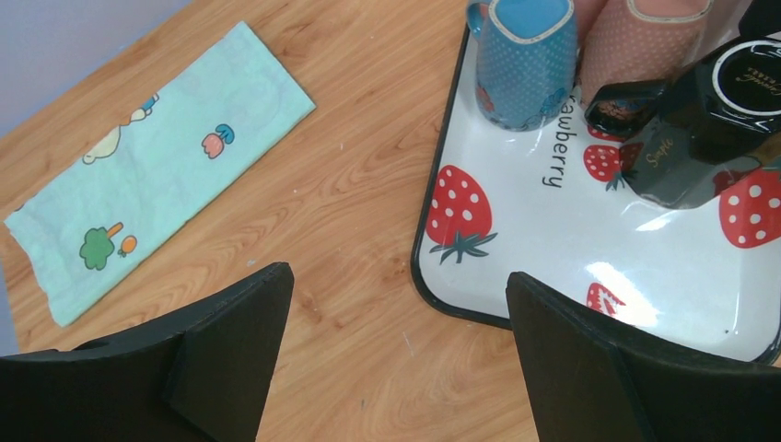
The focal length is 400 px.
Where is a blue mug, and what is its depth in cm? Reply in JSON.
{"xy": [524, 29], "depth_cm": 26.3}
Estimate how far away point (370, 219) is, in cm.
37.3
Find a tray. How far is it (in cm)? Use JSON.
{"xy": [641, 260], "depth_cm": 30.9}
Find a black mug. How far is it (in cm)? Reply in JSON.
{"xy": [701, 117], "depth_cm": 22.5}
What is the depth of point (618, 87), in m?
0.288
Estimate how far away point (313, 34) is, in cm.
43.8
